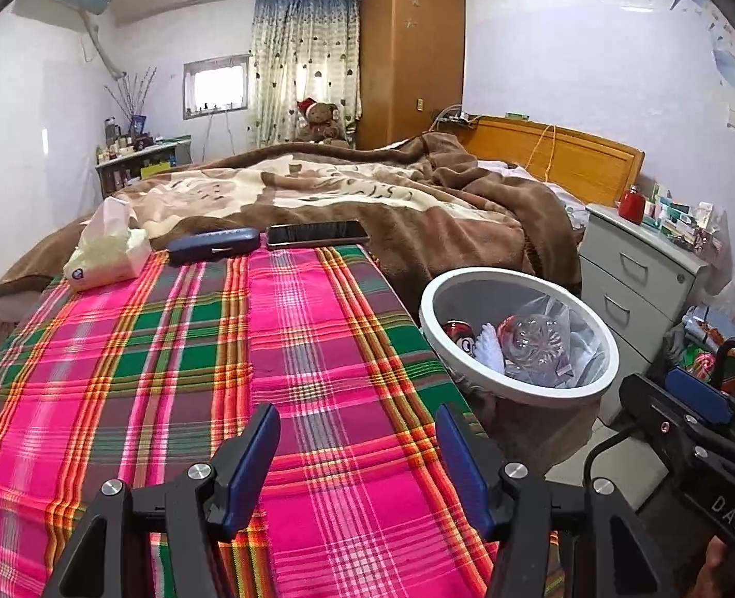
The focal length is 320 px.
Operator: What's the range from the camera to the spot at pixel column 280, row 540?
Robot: The camera is separated from the spot at pixel column 280, row 540 by 13.0 centimeters.
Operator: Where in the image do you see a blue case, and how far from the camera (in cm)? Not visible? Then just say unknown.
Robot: column 214, row 244, 41.8 centimeters
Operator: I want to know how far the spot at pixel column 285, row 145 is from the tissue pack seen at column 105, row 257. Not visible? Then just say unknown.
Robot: Measured in 3D, the distance from the spot at pixel column 285, row 145 to the tissue pack seen at column 105, row 257 is 135.7 centimeters.
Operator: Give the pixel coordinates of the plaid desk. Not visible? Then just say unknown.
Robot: column 167, row 366
